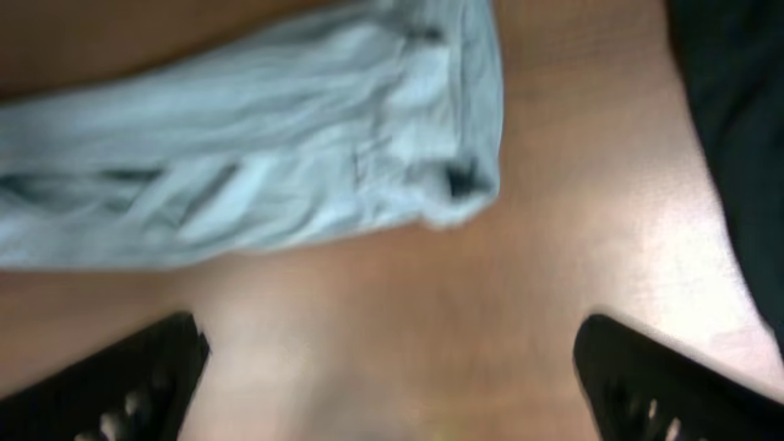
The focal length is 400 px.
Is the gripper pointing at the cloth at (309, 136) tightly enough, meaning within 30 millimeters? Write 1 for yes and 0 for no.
0
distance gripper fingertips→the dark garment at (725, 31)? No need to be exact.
approx. 245 millimeters
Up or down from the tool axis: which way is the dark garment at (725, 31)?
up
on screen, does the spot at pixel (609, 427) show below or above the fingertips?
below
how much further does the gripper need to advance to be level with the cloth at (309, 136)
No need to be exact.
approx. 214 millimeters
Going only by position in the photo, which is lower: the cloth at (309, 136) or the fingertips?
the fingertips
